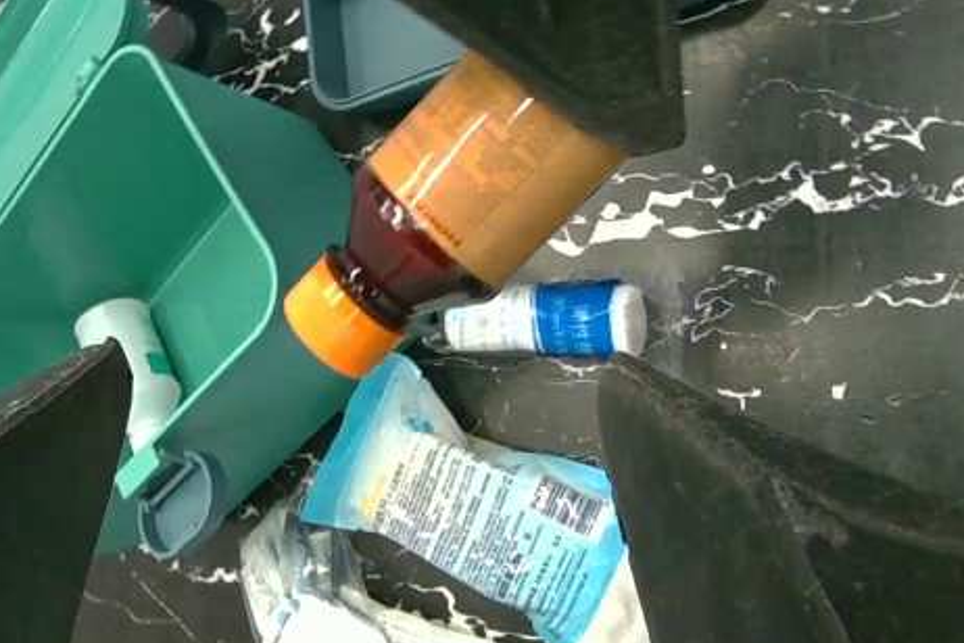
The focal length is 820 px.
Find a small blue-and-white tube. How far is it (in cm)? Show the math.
Location: (551, 320)
Edge pixels: (535, 287), (535, 353)
Size in pixels = 353 − 287 = 66 px
Physical size ≈ 2.8 cm
Depth = focal length × physical size / size in pixels = 820 × 2.8 / 66 = 34.8 cm
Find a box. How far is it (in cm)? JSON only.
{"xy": [113, 213], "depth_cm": 44.1}
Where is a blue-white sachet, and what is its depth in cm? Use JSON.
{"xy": [478, 506], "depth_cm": 34.3}
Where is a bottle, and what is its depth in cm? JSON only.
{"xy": [468, 193], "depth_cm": 17.2}
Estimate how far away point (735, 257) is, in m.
0.32
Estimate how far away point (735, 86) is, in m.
0.33
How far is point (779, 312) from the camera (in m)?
0.31
